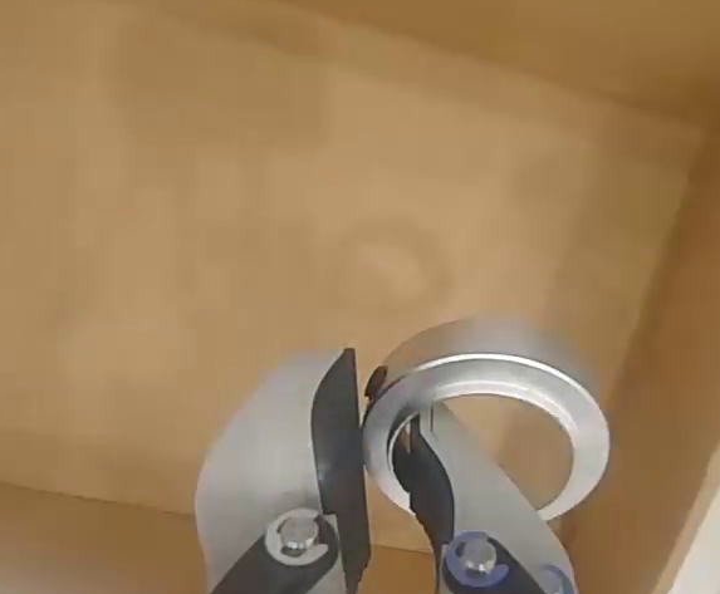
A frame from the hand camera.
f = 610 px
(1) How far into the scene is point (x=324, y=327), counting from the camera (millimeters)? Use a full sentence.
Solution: Point (x=324, y=327) lies at roughly 242 mm from the camera.
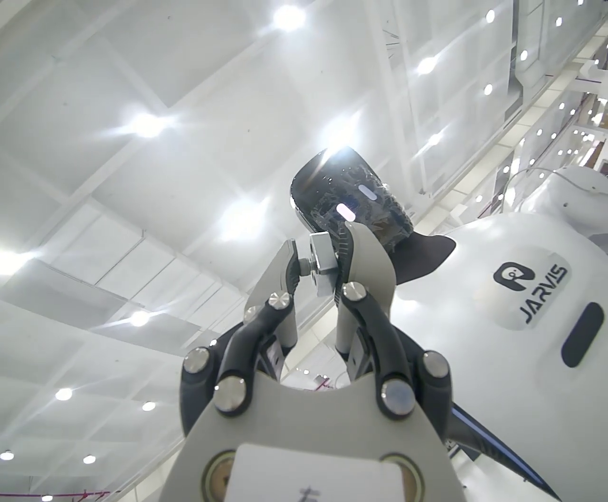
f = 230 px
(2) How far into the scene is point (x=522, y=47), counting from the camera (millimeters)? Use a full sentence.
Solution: Point (x=522, y=47) lies at roughly 4052 mm from the camera.
